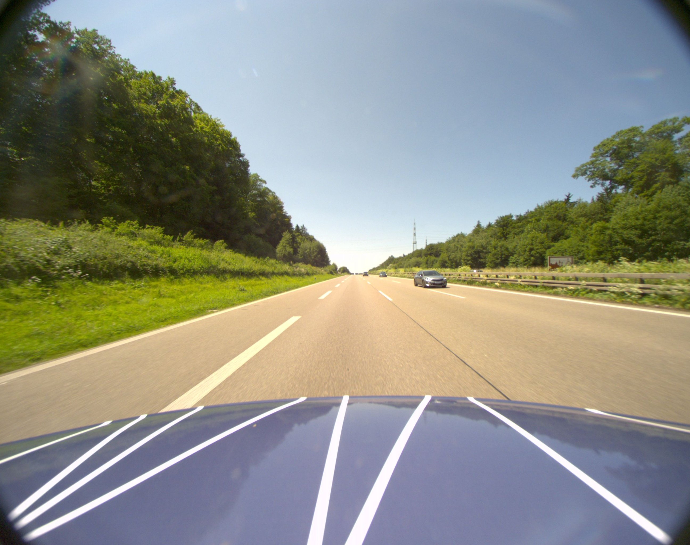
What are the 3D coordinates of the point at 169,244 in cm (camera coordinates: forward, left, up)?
(2189, 1593, 273)

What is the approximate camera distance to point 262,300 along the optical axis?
52.3 feet

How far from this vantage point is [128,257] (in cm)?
1344

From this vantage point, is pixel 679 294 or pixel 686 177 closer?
pixel 679 294

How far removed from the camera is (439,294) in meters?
15.7

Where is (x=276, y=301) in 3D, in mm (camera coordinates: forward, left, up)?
(14602, 4231, -1573)

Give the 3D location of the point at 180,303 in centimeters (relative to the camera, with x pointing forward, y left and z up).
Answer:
(1249, 856, -144)

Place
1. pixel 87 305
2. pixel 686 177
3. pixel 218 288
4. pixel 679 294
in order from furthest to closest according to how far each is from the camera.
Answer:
1. pixel 686 177
2. pixel 218 288
3. pixel 87 305
4. pixel 679 294

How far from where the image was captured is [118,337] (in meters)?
6.74

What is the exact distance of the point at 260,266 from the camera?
100ft

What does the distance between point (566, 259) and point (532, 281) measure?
33585 millimetres

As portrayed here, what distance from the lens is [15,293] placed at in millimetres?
7971

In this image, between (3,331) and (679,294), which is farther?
(679,294)

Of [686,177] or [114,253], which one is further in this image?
[686,177]

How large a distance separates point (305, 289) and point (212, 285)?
9.14 m

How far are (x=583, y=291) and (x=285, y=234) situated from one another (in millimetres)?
74707

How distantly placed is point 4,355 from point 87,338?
157cm

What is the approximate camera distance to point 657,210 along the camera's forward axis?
33931 millimetres

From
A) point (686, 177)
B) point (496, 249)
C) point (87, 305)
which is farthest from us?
point (496, 249)

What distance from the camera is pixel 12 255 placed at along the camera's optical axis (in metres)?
8.64

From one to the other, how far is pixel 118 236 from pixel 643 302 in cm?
2871

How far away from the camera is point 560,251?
47.2 m

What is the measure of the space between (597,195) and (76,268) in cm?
10626
